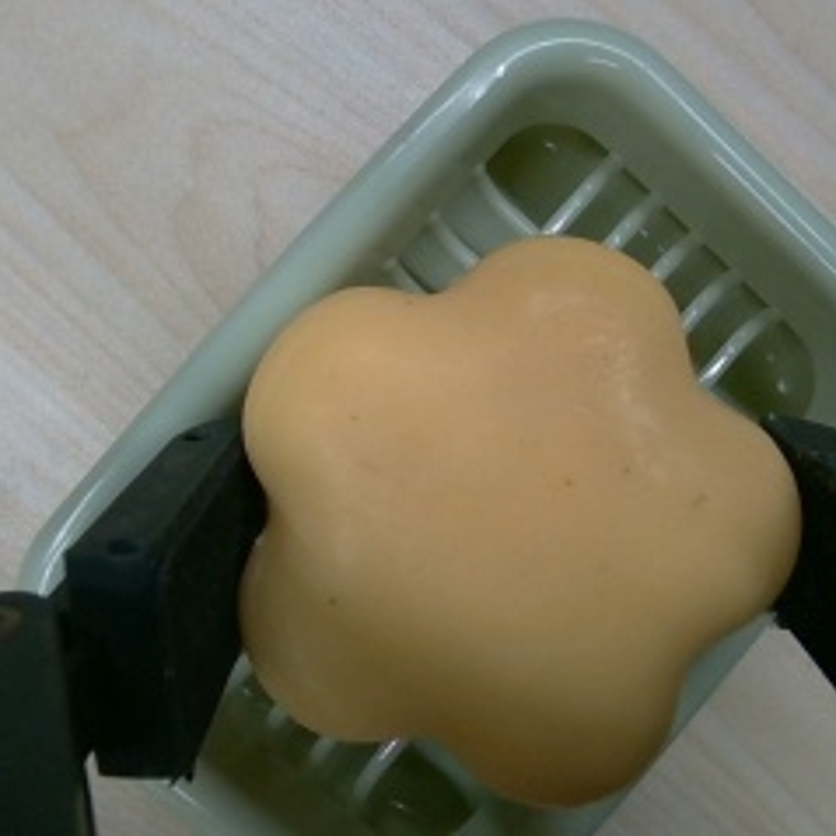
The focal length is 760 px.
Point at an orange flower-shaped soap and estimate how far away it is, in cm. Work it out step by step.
Position in the image: (533, 529)
Edges: (272, 515), (796, 525)
Size in the image = sqrt((796 - 272)^2 + (525 - 515)^2) = 524 px
True size: about 5.6 cm
Depth = focal length * true size / size in the image = 760 * 5.6 / 524 = 8.1 cm
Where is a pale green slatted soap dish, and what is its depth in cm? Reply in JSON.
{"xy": [571, 145], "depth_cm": 12.0}
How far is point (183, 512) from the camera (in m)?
0.07
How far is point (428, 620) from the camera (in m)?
0.07
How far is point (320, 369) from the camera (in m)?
0.08
